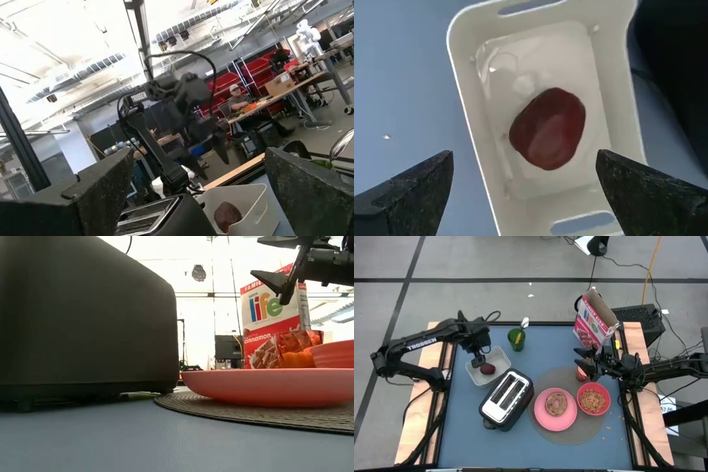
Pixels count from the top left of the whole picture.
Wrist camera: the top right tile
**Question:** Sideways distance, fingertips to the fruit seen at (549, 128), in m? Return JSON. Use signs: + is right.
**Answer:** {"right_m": 0.022}

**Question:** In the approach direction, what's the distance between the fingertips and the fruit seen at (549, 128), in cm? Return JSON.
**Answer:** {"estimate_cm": 8.2}

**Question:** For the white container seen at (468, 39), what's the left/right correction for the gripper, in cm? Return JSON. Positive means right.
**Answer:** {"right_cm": -4.7}

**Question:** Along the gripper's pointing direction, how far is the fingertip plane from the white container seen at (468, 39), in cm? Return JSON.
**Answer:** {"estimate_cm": 11.2}

